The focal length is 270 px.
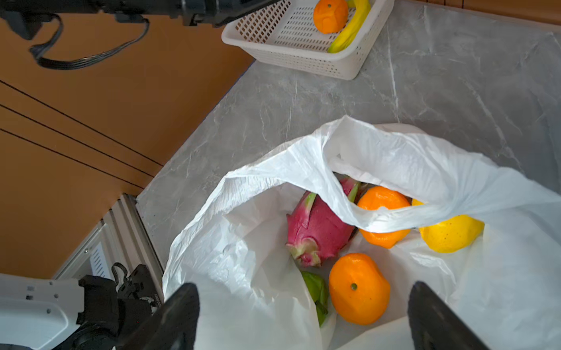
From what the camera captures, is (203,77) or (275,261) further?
(203,77)

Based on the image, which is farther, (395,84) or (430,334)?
(395,84)

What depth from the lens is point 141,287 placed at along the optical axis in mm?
564

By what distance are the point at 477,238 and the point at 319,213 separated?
0.185 m

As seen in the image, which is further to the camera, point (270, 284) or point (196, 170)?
point (196, 170)

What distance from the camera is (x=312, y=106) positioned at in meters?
0.525

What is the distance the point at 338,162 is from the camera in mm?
215

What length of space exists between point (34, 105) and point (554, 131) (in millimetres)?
839

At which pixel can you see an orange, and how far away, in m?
(358, 290), 0.327 m

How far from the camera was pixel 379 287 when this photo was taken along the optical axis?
1.041 feet

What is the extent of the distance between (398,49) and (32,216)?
2.701 feet

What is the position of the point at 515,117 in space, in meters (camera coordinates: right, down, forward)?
(0.329, -0.074, 0.341)

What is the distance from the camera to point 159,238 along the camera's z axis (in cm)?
59.5

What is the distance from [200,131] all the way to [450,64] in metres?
0.548

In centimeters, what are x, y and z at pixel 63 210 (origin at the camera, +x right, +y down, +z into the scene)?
(-48.5, 6.9, 66.1)

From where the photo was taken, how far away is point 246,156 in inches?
22.15

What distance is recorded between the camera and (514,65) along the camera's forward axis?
1.190 ft

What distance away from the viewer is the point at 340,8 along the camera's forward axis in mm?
518
